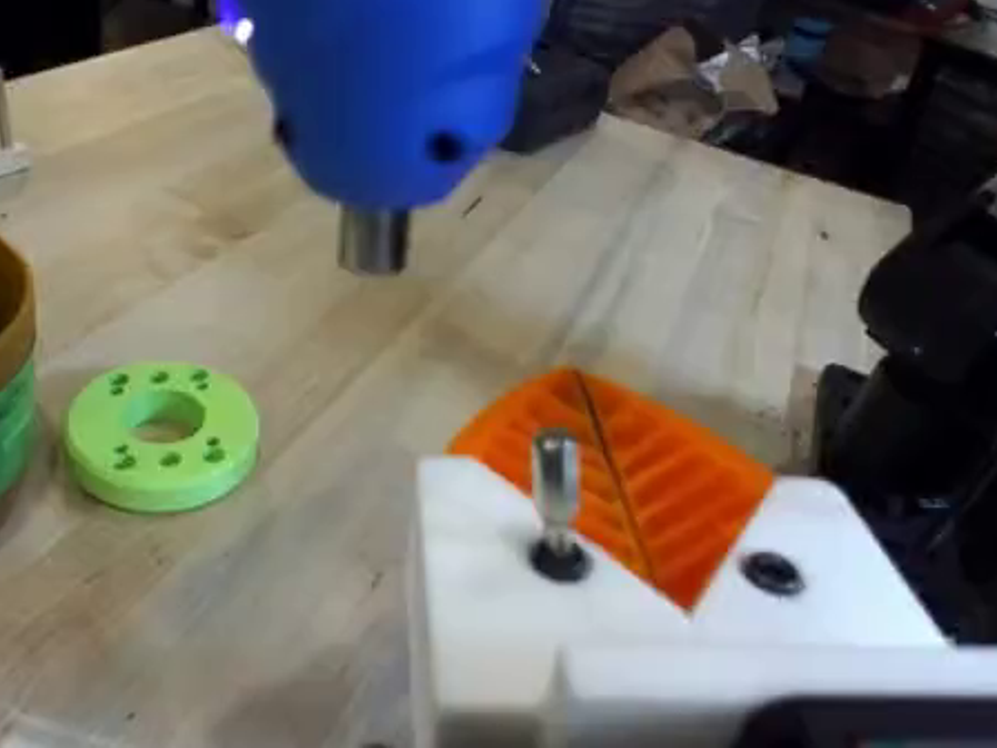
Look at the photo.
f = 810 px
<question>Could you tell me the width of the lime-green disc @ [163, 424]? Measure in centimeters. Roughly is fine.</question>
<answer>8 cm</answer>
